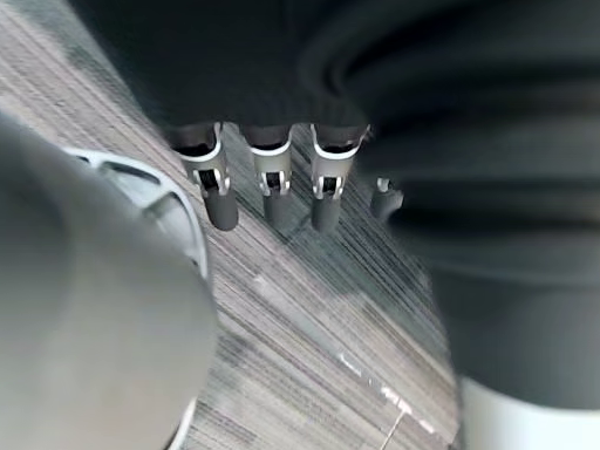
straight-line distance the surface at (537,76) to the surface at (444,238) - 26 millimeters
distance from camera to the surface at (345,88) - 69 millimeters
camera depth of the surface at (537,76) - 48 millimeters
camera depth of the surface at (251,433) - 566 millimeters
